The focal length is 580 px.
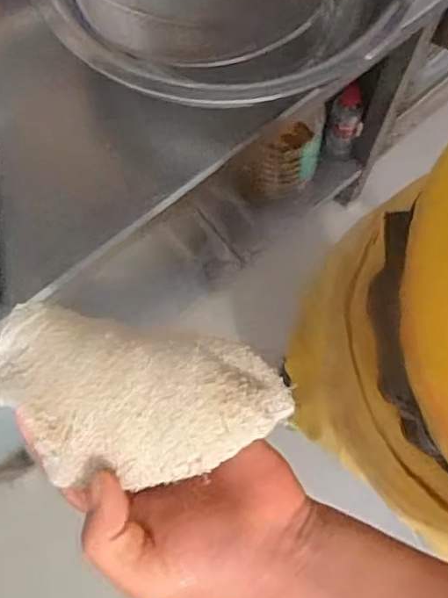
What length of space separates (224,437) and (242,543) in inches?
1.90

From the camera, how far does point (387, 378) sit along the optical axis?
15.13 inches

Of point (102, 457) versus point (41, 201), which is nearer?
point (102, 457)

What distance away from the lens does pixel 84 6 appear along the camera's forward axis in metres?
0.578

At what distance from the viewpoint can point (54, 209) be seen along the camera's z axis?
2.644 feet

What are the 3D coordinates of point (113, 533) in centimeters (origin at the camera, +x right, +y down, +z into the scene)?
(-4.8, 10.0, 28.4)

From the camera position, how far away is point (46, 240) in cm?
80.9

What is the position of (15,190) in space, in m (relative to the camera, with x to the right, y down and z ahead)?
(-0.276, -0.150, 0.780)

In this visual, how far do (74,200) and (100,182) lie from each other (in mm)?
45

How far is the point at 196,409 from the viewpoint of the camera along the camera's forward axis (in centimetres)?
29.5

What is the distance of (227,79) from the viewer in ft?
1.935

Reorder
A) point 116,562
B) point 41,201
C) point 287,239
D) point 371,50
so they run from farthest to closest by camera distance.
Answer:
point 287,239
point 41,201
point 371,50
point 116,562

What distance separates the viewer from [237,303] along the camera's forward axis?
44.41 inches

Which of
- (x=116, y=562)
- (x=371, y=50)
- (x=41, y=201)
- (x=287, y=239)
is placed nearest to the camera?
(x=116, y=562)

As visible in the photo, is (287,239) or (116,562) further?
(287,239)

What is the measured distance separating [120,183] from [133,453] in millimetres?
596

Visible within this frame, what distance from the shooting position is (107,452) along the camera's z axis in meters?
0.301

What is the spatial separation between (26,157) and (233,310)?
49.7 centimetres

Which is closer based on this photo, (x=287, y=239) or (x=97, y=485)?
(x=97, y=485)

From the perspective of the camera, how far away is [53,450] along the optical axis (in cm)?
30.5

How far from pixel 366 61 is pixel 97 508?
0.421 metres

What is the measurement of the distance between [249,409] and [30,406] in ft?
0.357

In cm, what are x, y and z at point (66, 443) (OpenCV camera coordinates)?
(-7.6, 6.7, 30.5)
